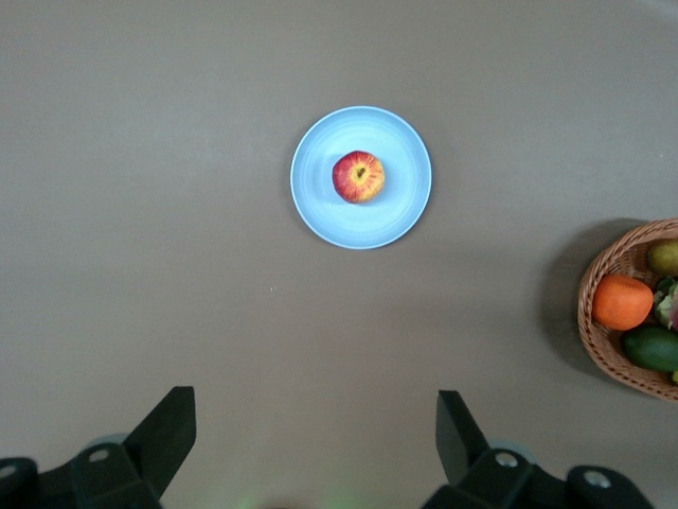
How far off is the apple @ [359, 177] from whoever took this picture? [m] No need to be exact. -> 0.53 metres
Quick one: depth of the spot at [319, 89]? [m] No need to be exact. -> 0.59 metres
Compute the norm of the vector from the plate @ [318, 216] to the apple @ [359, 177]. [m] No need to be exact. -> 0.10 metres
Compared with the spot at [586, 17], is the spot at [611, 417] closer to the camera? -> no
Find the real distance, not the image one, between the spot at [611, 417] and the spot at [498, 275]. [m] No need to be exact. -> 0.30 metres
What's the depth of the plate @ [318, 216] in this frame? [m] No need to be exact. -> 0.60 metres
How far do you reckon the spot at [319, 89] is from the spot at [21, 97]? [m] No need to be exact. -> 0.44 metres
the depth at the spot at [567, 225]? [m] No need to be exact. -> 0.61 metres
